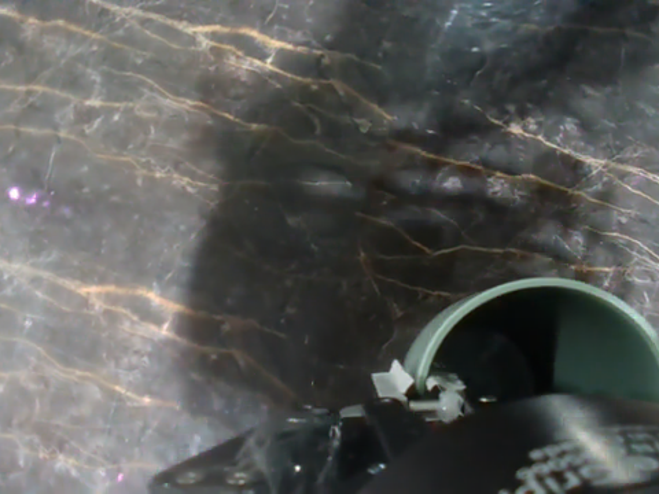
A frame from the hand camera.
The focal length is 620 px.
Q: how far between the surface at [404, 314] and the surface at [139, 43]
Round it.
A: 20 cm
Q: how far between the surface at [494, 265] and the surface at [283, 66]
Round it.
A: 15 cm
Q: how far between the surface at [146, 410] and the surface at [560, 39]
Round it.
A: 28 cm
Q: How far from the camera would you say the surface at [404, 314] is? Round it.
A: 30 cm
